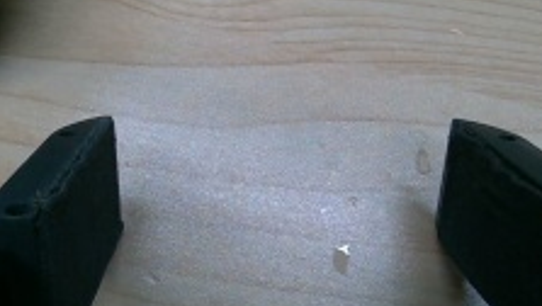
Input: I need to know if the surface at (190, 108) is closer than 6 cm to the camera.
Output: No.
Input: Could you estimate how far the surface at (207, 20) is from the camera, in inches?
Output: About 5.1 in.
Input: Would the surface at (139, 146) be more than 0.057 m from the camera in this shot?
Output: Yes.
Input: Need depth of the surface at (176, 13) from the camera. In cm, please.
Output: About 12.9 cm from the camera.
